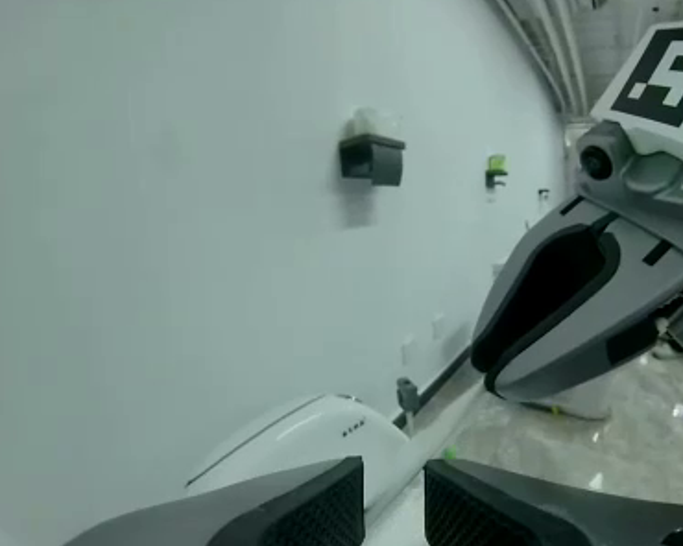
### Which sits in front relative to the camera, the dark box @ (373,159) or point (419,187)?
the dark box @ (373,159)

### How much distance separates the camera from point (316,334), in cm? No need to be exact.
about 76 centimetres

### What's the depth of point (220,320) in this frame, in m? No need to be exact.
about 0.59 metres

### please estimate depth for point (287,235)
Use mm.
about 692 millimetres

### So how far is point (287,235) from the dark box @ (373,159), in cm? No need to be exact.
about 30 centimetres

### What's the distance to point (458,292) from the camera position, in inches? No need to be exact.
about 53 inches

